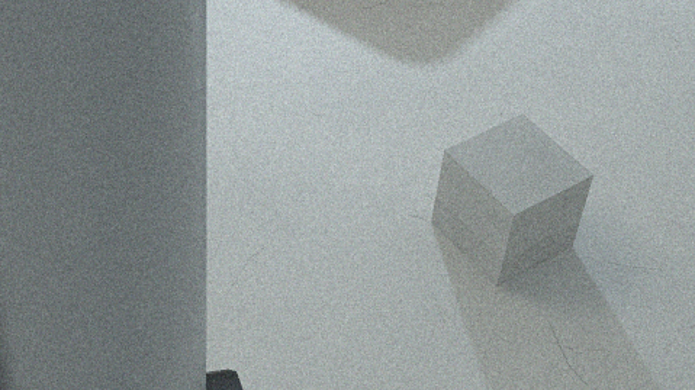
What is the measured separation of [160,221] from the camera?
1.032ft

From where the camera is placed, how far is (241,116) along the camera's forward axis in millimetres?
774

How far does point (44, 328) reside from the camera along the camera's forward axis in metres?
0.320

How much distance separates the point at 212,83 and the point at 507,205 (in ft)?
0.702

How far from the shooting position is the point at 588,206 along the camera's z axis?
0.747 meters

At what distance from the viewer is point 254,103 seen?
0.783 metres

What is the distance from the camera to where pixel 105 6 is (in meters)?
0.267

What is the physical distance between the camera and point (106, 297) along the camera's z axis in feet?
1.043

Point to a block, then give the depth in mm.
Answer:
(510,199), 669 mm

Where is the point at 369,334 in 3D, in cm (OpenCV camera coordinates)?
(1.1, 6.9, 67.1)

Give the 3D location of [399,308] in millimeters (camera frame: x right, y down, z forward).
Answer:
(26, 57, 684)

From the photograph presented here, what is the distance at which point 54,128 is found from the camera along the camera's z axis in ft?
0.921
